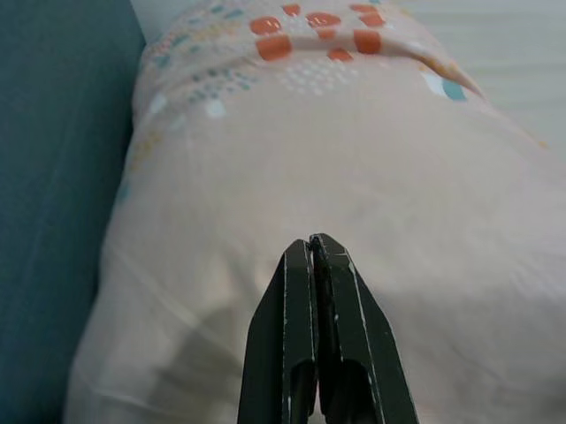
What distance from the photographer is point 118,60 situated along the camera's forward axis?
50.9cm

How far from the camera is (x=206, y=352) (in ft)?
0.498

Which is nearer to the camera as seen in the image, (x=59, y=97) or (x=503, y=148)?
(x=503, y=148)

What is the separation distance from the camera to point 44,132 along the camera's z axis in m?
0.316

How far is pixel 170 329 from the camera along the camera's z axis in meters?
0.157

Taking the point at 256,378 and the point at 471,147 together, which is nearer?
the point at 256,378

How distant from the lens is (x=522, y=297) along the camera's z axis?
0.494ft

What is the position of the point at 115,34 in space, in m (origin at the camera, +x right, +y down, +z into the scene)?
(-0.240, -0.255, 0.518)

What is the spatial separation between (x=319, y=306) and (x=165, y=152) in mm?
204

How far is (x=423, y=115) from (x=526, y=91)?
283 mm

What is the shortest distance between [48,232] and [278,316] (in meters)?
0.294

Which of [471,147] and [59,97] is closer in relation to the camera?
[471,147]

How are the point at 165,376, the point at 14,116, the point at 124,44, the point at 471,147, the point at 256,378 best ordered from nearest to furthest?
1. the point at 256,378
2. the point at 165,376
3. the point at 471,147
4. the point at 14,116
5. the point at 124,44

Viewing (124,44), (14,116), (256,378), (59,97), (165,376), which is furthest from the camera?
(124,44)

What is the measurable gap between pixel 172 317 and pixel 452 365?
12.5cm

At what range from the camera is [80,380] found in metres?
0.165

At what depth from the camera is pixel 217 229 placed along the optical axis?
0.185 m

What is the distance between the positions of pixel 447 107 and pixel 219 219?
184 millimetres

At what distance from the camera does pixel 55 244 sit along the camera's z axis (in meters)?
0.304

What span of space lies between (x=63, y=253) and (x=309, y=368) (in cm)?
31.4

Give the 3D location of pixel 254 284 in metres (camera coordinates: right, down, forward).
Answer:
(-0.012, 0.035, 0.162)

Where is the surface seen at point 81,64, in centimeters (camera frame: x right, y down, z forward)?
(-22.4, -16.3, 40.3)

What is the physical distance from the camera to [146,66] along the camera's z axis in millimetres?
368
